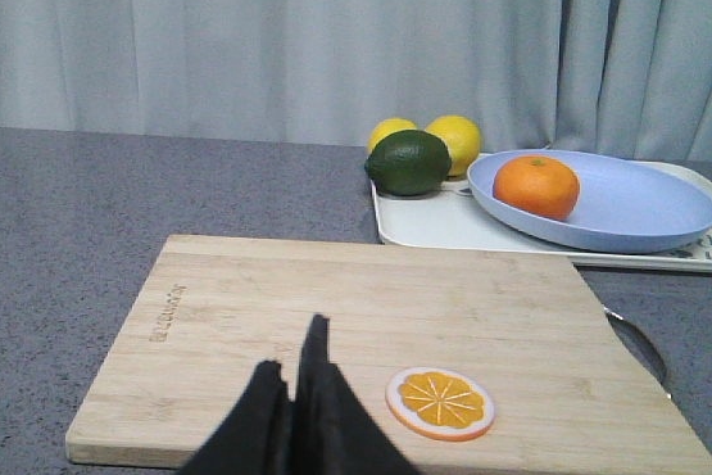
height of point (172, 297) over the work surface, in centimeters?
about 1.6 centimetres

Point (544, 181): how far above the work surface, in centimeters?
about 5.5 centimetres

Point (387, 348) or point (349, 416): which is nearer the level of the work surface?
point (387, 348)

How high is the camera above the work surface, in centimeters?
about 24.5 centimetres

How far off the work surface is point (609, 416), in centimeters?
about 1.5 centimetres

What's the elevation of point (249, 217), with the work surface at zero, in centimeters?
about 0.0 centimetres

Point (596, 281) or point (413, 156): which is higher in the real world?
point (413, 156)

